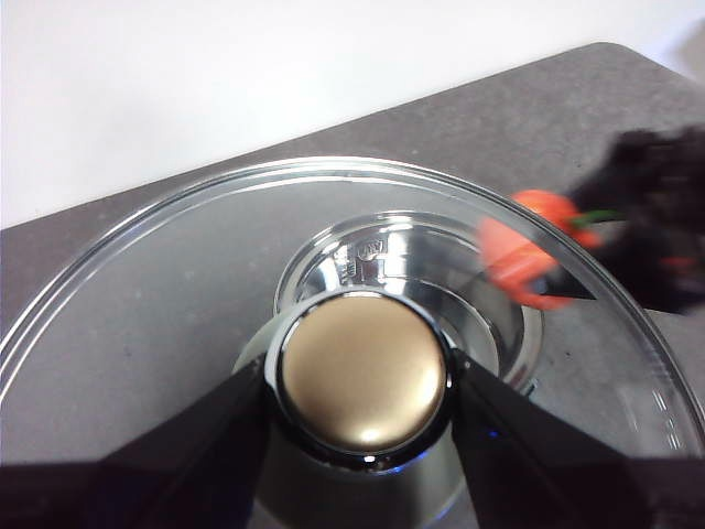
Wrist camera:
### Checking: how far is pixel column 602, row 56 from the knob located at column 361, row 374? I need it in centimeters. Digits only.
113.1

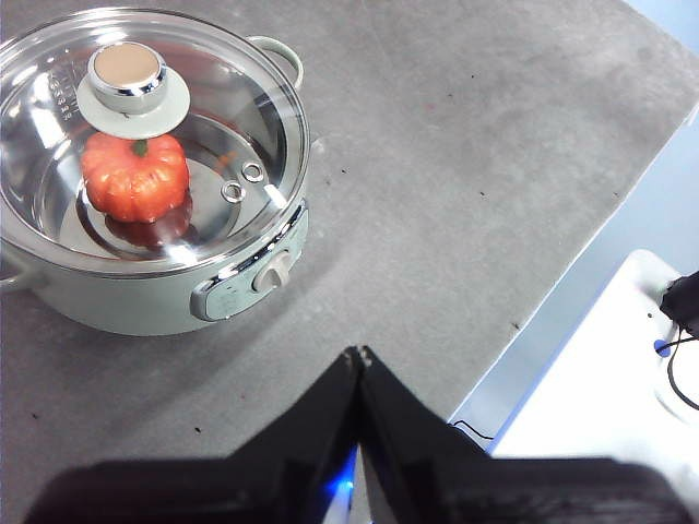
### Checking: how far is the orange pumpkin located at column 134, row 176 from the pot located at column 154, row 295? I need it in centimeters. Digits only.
10.0

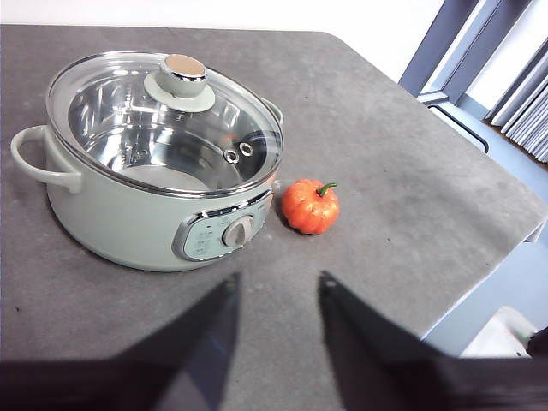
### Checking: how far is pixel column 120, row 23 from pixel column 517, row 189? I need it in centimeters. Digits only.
92.3

